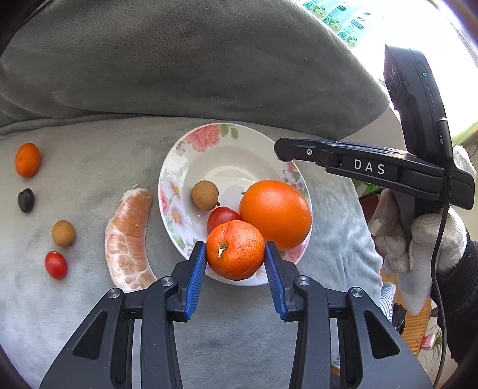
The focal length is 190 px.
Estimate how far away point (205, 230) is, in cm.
17.6
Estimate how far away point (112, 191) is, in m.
0.154
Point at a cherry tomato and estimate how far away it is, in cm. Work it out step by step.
Pixel: (223, 217)
Endpoints: (206, 224), (234, 211)
Apparent span = √((234 − 206)² + (224 − 211)²) = 31 px
True span ≈ 2.9 cm
Depth = focal length × true span / apparent span = 190 × 2.9 / 31 = 17.8 cm
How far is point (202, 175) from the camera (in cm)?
19.7
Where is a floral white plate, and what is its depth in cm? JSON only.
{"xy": [230, 155], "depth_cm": 21.9}
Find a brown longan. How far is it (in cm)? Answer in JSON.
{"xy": [205, 195], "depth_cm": 17.0}
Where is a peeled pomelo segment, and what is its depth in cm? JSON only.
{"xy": [128, 239], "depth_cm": 13.4}
